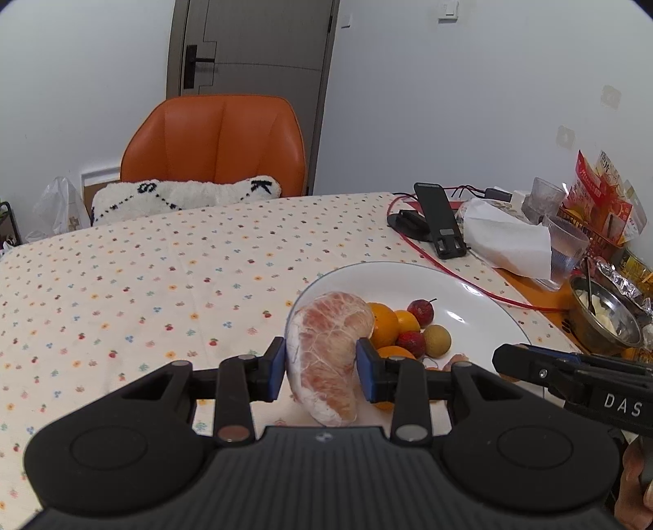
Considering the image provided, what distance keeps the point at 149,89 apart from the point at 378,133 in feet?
3.730

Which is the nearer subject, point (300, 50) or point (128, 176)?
point (128, 176)

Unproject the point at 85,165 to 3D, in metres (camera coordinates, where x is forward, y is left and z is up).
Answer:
(1.127, 1.215, 0.551)

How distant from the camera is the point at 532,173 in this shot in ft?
2.264

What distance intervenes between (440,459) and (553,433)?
0.029 meters

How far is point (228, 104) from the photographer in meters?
0.668

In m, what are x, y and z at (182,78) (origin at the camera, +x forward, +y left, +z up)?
(1.144, 0.690, 0.949)

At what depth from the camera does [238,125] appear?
666 mm

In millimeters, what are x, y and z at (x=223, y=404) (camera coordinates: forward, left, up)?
(72, 27, -35)

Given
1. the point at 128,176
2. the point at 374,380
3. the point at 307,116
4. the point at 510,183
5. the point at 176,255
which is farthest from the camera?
the point at 307,116

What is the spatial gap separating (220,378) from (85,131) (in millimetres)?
1661

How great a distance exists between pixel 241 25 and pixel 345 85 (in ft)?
2.101

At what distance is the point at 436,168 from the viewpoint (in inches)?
40.15

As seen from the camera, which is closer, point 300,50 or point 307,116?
point 300,50

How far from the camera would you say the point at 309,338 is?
0.146 m

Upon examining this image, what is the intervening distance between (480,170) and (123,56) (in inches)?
63.84

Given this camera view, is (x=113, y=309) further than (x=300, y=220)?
No

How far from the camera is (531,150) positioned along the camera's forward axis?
0.672 m

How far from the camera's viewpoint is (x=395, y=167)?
3.950 feet

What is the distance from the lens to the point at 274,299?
0.281 meters

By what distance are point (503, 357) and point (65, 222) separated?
5.164 ft

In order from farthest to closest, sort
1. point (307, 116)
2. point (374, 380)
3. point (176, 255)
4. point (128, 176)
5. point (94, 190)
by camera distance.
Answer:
point (307, 116)
point (94, 190)
point (128, 176)
point (176, 255)
point (374, 380)

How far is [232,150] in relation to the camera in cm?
68.7
